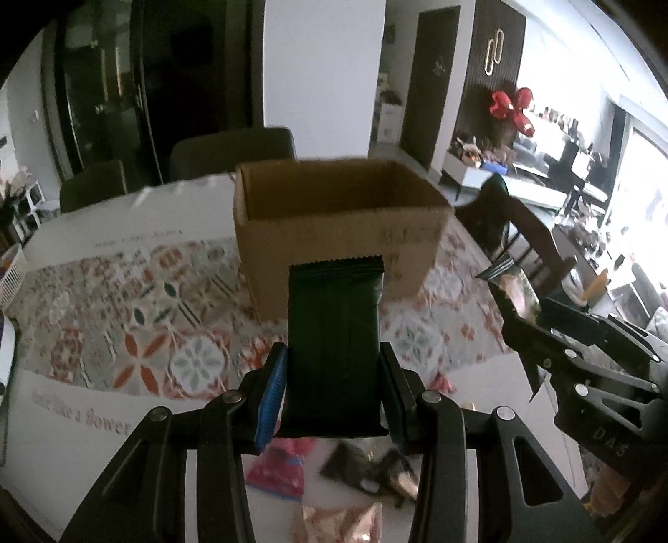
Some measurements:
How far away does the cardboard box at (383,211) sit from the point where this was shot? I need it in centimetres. 22.6 centimetres
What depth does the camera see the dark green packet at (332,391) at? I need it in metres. 0.102 metres
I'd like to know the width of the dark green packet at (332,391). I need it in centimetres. 4.1 centimetres
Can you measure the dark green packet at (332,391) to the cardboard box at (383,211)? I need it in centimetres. 17.3 centimetres
